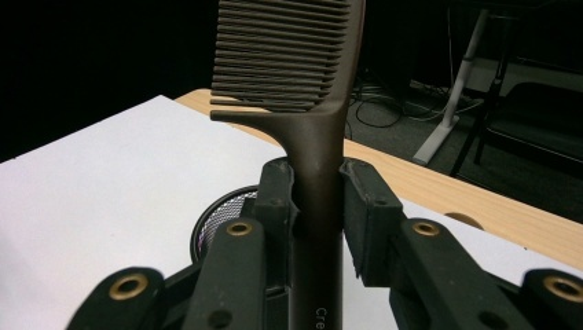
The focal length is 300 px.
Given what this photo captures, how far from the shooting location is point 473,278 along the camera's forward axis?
2.15 inches

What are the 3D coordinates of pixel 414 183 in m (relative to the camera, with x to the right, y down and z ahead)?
(0.163, 0.024, 0.390)

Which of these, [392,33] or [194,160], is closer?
[194,160]

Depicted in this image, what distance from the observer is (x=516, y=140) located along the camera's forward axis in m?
0.86

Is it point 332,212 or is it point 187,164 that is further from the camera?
point 187,164

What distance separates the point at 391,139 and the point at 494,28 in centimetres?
70.8

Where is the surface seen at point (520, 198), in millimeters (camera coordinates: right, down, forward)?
(945, 136, 1215)

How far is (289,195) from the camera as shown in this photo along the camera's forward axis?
8.1 centimetres

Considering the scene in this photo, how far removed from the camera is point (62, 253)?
0.30 meters

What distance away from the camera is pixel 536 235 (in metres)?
0.32

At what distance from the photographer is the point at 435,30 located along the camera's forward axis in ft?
5.30

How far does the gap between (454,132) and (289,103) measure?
5.732 feet

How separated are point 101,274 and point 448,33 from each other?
72.41 inches

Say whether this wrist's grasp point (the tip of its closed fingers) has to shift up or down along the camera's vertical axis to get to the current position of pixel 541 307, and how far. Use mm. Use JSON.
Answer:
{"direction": "down", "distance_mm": 18}

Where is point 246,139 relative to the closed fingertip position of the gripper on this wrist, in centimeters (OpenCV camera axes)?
(-7.5, -4.8, 34.2)

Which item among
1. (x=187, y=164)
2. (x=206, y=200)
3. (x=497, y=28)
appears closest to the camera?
(x=206, y=200)

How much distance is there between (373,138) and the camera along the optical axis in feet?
5.22

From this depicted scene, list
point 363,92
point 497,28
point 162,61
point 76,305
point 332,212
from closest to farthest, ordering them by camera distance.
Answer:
point 332,212
point 76,305
point 162,61
point 497,28
point 363,92

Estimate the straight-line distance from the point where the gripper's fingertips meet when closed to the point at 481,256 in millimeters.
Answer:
256

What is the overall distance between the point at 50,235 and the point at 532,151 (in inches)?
43.14

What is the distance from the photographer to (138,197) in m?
0.36

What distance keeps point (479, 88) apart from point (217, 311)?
167.7cm

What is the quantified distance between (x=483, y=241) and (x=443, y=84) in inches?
68.03

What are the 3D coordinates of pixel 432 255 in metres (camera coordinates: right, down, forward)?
(0.029, 0.018, 0.061)

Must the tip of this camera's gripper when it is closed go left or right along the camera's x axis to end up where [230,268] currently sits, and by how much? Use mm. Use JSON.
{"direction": "left", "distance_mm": 21}

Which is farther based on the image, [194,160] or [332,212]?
[194,160]

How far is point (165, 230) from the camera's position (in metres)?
0.32
